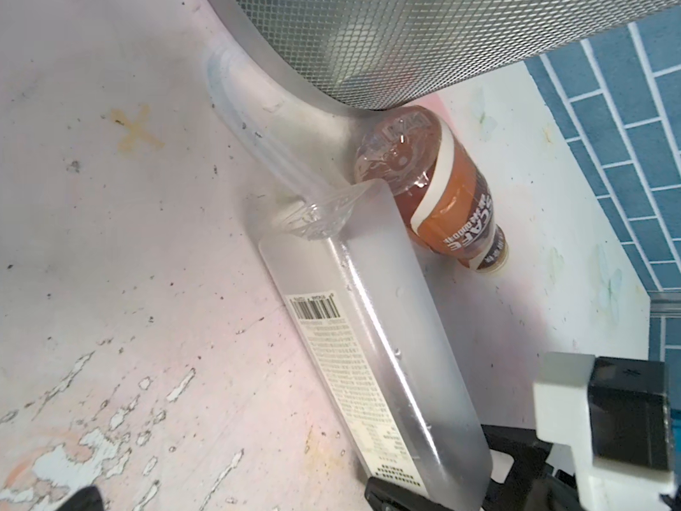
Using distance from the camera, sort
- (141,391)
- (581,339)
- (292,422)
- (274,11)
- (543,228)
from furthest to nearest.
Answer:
(581,339) > (543,228) > (292,422) > (274,11) > (141,391)

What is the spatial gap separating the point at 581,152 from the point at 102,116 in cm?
61.6

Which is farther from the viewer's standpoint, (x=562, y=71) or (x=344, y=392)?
(x=562, y=71)

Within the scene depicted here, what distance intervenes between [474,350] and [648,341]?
0.658m

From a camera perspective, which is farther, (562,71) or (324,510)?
(562,71)

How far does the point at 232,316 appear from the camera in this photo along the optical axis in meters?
0.208

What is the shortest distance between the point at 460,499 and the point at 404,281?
11.8cm

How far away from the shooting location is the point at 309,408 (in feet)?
0.780

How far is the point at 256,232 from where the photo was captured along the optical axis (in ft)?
0.725

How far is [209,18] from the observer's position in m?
0.211

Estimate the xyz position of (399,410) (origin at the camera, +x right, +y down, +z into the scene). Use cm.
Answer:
(2.9, 7.3, 21.6)

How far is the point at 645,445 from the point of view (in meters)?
0.171

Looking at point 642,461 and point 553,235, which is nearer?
point 642,461

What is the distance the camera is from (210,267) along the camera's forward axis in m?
0.202

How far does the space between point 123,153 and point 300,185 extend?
9.6 centimetres

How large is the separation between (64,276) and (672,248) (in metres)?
0.844

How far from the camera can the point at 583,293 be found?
0.559 metres

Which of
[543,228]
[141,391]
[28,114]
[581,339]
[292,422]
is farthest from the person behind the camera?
[581,339]

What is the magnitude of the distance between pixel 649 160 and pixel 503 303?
34.5 centimetres

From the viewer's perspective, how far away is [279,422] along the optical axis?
8.77 inches

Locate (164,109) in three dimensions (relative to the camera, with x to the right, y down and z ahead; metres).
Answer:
(-0.081, -0.062, 0.191)

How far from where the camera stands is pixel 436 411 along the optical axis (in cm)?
22.6

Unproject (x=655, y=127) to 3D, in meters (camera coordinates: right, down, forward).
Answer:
(0.376, -0.143, 0.541)
